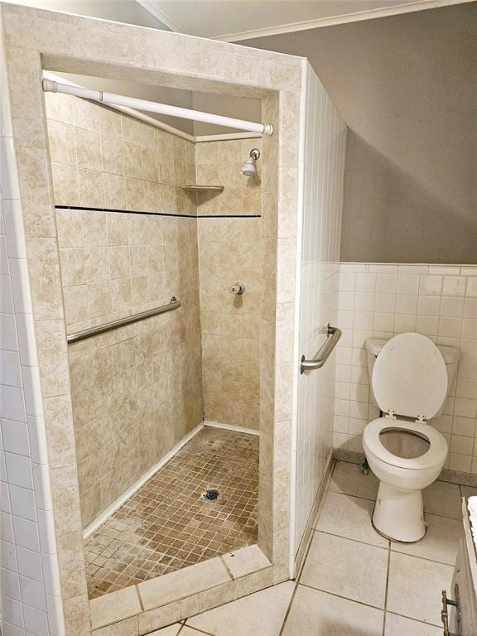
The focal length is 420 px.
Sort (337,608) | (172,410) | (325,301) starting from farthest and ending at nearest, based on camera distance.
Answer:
(172,410)
(325,301)
(337,608)

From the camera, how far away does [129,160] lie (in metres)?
2.05

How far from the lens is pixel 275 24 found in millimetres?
2271

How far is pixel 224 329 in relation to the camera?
9.27ft

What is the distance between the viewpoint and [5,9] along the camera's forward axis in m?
1.02

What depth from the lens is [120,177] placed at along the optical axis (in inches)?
78.8

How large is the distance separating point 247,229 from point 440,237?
3.63 feet

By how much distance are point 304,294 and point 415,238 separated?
1.03 m

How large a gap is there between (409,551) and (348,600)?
432 mm

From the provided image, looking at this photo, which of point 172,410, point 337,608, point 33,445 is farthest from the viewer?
point 172,410

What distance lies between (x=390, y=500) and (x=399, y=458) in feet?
0.87

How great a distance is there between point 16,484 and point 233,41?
8.24 ft

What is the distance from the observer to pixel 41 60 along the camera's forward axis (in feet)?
3.64

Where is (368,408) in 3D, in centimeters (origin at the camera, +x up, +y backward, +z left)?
(-55, -252, -78)

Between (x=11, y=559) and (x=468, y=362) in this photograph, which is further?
(x=468, y=362)

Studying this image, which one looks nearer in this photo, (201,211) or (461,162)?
(461,162)

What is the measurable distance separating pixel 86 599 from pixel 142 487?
3.07 ft

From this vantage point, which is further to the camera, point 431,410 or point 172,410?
point 172,410

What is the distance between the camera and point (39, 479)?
124 centimetres

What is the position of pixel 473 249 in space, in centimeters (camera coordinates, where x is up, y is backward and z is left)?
(35, -216, -121)

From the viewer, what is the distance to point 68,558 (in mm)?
1306

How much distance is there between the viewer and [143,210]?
2189 mm

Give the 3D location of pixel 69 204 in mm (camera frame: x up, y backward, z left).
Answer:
(468, -1727, 697)
